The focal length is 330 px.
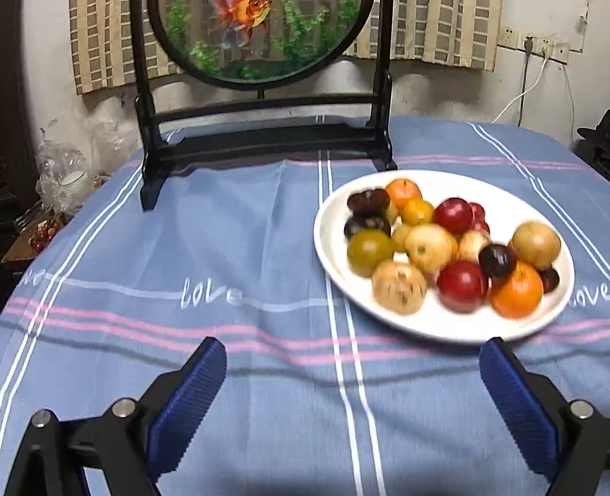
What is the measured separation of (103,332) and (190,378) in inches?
8.63

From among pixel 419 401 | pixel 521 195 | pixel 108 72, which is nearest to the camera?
pixel 419 401

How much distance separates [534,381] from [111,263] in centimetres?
37.8

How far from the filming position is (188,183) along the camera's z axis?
17.86 inches

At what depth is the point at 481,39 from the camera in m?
0.766

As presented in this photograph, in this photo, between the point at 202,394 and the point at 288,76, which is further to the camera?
the point at 288,76

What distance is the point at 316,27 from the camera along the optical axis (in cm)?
37.0

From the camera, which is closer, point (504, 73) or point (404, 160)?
point (404, 160)

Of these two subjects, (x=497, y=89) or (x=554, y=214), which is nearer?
(x=554, y=214)

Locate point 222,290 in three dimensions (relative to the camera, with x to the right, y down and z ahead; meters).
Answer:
(-0.071, 0.036, 0.280)

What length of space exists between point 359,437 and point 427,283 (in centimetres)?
13.9

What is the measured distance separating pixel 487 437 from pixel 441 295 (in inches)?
4.59

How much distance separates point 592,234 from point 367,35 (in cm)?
83.6

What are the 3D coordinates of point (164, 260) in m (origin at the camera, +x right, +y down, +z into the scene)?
(-0.148, 0.013, 0.327)

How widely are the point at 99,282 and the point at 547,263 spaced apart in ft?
1.389

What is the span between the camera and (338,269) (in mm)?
274

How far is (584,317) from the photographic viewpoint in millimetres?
222

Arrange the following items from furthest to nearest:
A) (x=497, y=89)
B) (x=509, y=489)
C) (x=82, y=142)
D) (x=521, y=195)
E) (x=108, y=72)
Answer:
1. (x=82, y=142)
2. (x=497, y=89)
3. (x=108, y=72)
4. (x=521, y=195)
5. (x=509, y=489)

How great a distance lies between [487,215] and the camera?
0.342m

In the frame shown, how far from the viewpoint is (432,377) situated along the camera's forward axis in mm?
211

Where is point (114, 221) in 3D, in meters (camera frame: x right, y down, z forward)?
(-0.256, -0.034, 0.390)

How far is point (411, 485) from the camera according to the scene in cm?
15.4

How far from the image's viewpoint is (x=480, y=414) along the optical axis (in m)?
0.182
